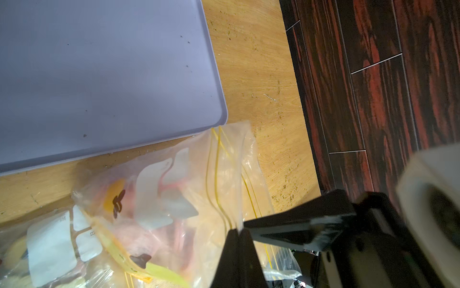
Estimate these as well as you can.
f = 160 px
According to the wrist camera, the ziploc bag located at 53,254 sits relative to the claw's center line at seven centimetres down.
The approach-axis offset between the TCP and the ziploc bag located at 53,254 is three centimetres.
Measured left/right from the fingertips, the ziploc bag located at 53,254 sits seventeen centimetres to the left.
